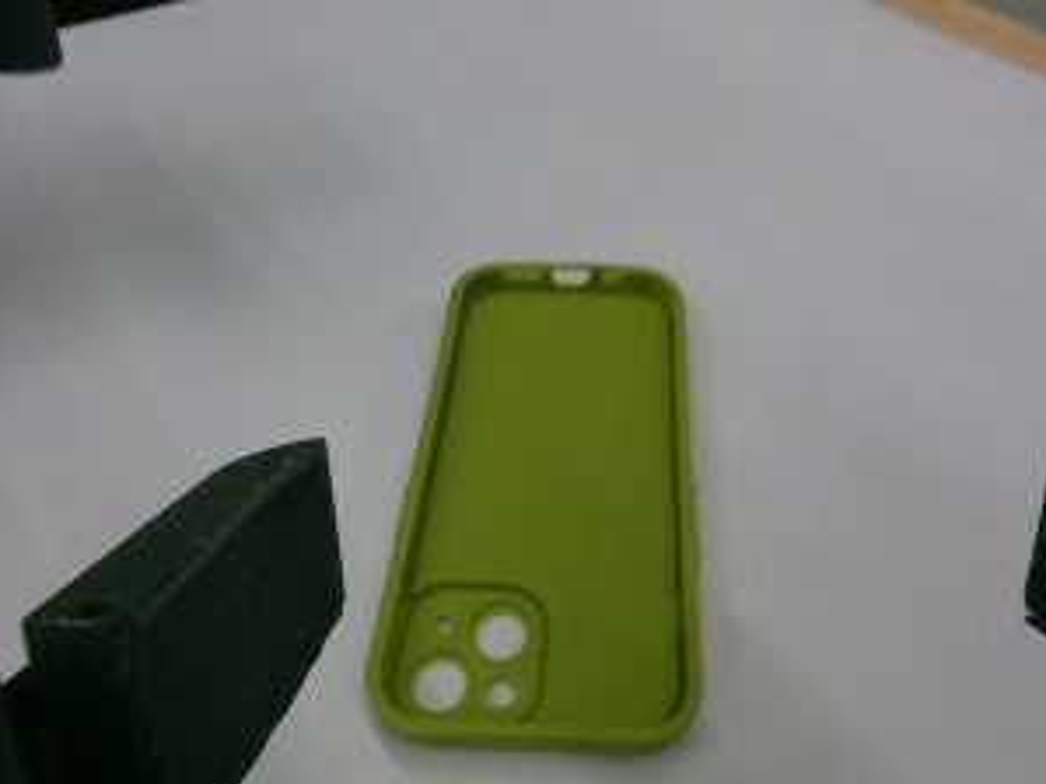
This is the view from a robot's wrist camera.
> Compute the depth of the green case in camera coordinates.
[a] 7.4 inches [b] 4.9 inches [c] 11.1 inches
[a] 7.4 inches
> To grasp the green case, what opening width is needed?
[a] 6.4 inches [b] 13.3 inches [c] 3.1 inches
[c] 3.1 inches
